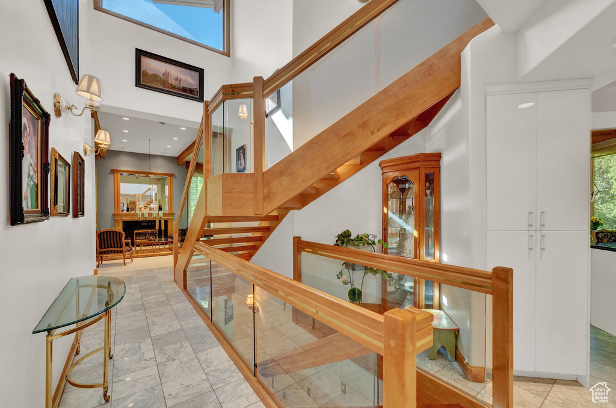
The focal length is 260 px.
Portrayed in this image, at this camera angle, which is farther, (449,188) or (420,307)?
(449,188)

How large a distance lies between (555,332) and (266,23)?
19.4ft

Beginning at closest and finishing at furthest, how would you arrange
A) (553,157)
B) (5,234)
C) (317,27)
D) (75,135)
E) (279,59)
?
(5,234) → (553,157) → (75,135) → (317,27) → (279,59)

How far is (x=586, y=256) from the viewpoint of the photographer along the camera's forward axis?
6.48 ft

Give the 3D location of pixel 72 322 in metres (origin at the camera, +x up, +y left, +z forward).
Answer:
(-0.61, 1.21, 1.32)

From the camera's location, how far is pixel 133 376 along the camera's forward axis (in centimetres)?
206

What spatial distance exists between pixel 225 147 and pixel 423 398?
2.67 meters

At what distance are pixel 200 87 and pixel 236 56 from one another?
3.68 feet

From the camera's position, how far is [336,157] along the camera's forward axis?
211 centimetres

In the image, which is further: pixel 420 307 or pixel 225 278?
pixel 225 278

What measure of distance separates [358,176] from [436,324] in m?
2.17

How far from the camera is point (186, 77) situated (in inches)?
214

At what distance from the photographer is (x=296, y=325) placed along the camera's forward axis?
5.09ft

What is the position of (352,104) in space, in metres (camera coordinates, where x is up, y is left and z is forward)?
(0.85, -0.38, 2.18)

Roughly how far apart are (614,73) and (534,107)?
0.50m

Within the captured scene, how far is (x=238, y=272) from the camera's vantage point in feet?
7.18

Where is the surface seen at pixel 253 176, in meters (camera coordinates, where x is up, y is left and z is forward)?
(0.26, 0.51, 2.40)

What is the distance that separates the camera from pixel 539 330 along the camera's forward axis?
2027 mm

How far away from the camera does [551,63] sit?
5.82 ft

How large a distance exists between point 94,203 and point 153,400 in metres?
3.74

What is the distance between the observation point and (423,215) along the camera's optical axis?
307 cm

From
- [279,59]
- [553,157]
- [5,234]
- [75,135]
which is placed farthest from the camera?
[279,59]

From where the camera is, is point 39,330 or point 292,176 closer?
point 39,330
